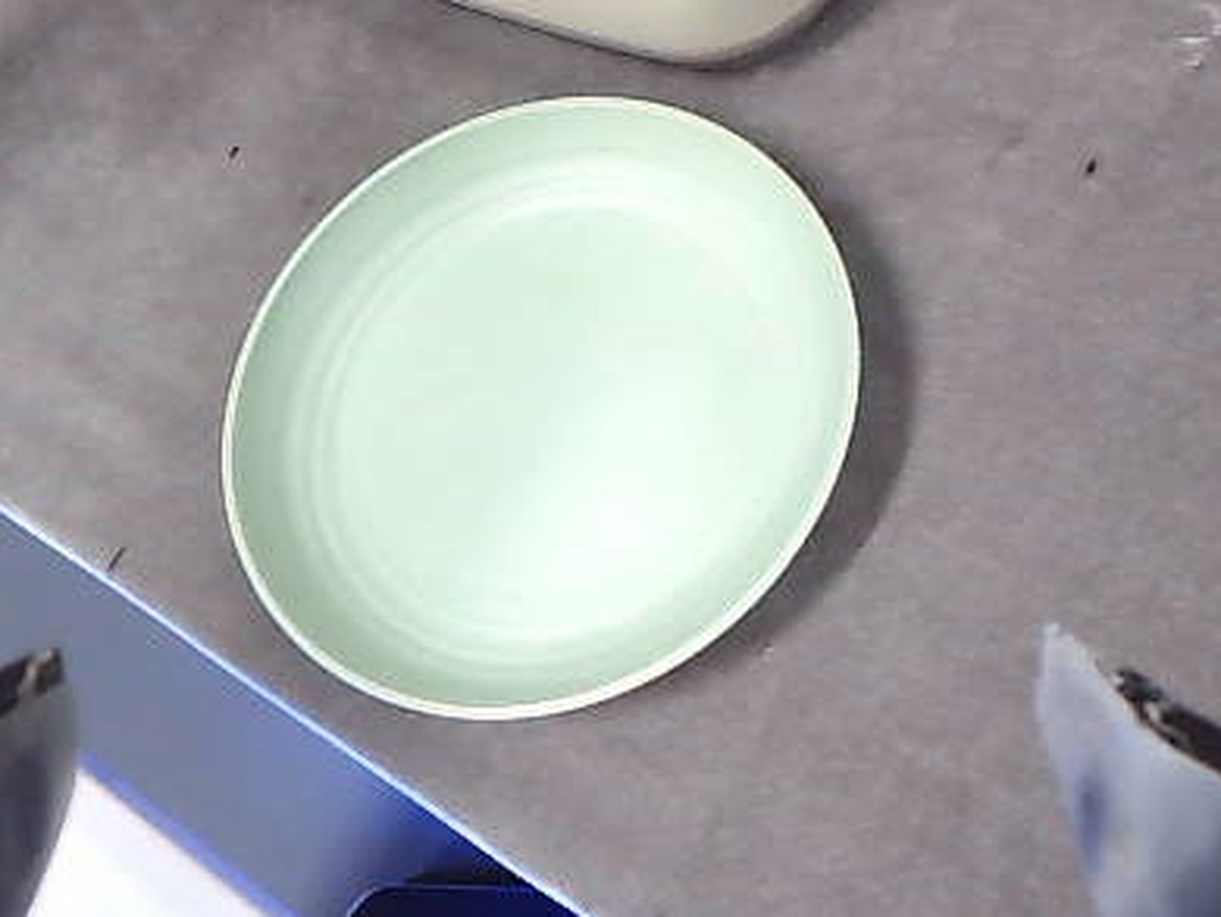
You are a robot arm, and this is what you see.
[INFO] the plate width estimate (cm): 20
